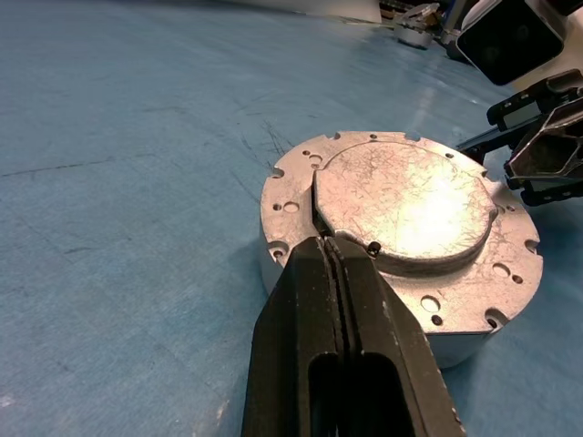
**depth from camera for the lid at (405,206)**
The depth of the lid at (405,206) is 0.119 m.

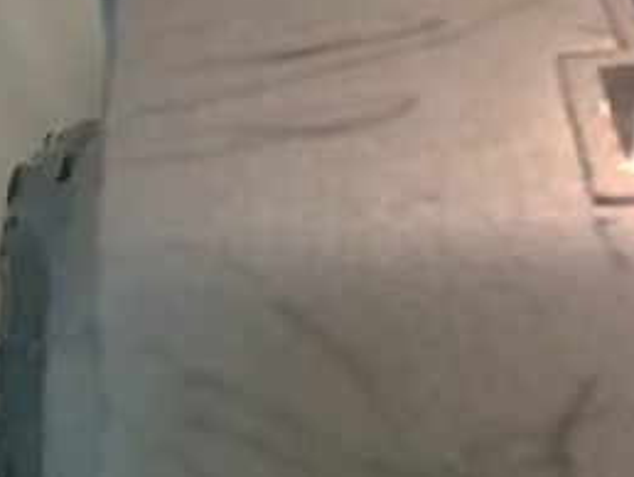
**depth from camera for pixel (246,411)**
The depth of pixel (246,411) is 0.061 m.

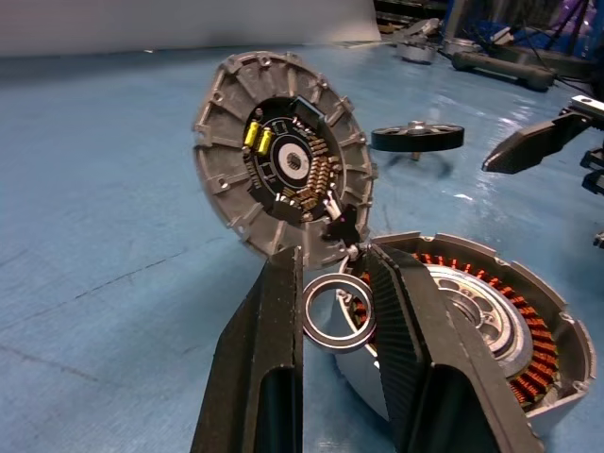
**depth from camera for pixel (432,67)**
The depth of pixel (432,67) is 0.827 m.

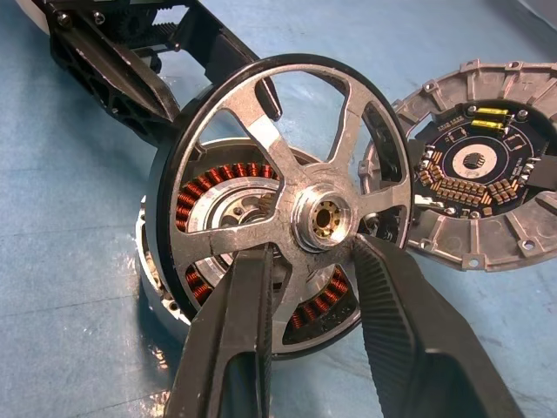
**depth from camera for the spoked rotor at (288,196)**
The depth of the spoked rotor at (288,196) is 0.094 m.

